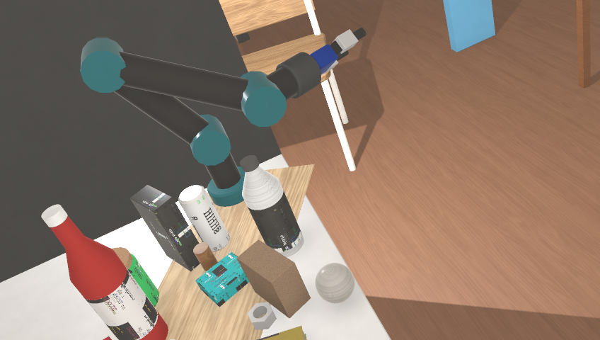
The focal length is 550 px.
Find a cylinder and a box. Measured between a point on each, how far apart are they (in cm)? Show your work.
Cylinder: pixel (204, 256), depth: about 101.8 cm
Box: pixel (223, 280), depth: about 96.7 cm
Gap across the image: about 5.4 cm
Depth gap = 101.8 - 96.7 = 5.1 cm
Straight-line distance = sqrt(gap across the image^2 + depth gap^2) = sqrt(5.4^2 + 5.1^2) = 7.4 cm
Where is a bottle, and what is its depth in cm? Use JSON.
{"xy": [106, 282], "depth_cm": 82.9}
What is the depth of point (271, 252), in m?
0.892
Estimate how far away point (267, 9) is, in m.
2.277
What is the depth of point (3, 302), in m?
1.168
